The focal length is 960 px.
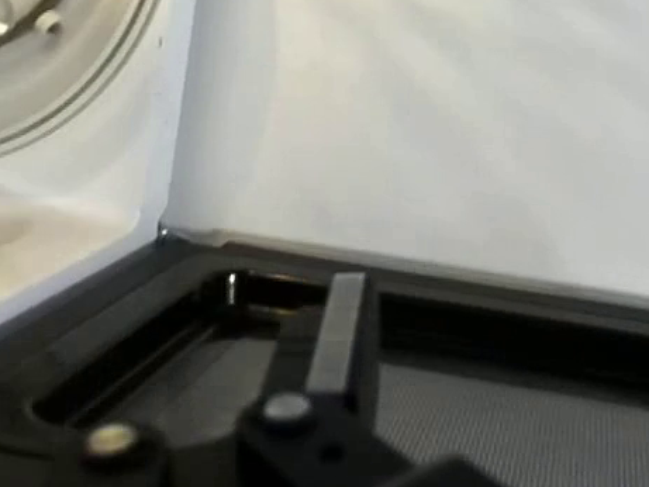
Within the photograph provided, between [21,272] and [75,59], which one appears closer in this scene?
[21,272]

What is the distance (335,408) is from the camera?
0.387 feet

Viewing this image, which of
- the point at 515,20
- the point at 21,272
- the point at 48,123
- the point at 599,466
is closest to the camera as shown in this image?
the point at 599,466

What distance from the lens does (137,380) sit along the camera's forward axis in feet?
1.22

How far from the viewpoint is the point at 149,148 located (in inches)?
18.10

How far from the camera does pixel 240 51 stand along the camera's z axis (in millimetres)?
475

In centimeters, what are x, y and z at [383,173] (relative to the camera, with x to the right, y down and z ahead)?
(3.0, -3.4, 47.0)

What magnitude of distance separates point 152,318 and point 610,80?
226 millimetres

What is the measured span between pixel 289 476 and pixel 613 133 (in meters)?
0.36

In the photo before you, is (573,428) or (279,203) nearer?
(573,428)

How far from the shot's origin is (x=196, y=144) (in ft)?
1.62

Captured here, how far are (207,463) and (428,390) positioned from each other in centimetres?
28.8

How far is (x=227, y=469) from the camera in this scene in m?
0.12

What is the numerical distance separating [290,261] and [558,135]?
0.14 metres

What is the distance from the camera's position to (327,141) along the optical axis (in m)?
0.47

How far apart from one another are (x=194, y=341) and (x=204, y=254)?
0.225 ft

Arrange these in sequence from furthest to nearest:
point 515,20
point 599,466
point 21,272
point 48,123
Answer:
point 48,123 > point 515,20 > point 21,272 > point 599,466

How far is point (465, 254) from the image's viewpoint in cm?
46.9

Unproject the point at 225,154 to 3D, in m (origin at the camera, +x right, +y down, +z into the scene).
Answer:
(-0.048, -0.045, 0.490)

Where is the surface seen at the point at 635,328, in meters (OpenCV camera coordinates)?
(0.136, 0.037, 0.409)

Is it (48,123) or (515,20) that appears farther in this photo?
(48,123)

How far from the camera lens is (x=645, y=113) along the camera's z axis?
42.7cm

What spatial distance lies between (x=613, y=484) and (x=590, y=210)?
0.15 m
